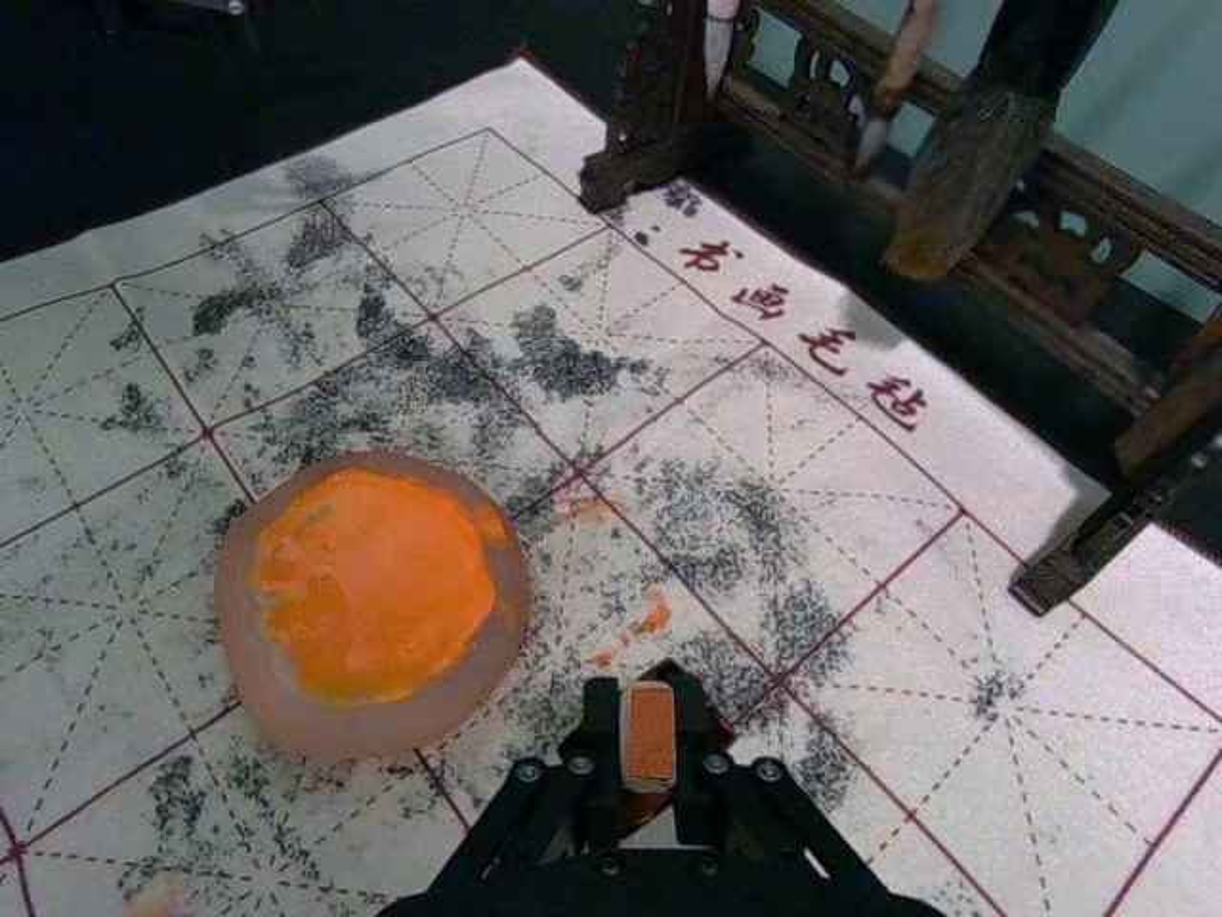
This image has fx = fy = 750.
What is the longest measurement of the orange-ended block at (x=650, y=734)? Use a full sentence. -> The maximum extent of the orange-ended block at (x=650, y=734) is roughly 0.020 metres.
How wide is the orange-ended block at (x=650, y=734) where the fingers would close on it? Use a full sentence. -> From the image, the width of the orange-ended block at (x=650, y=734) is estimated at 0.011 metres.
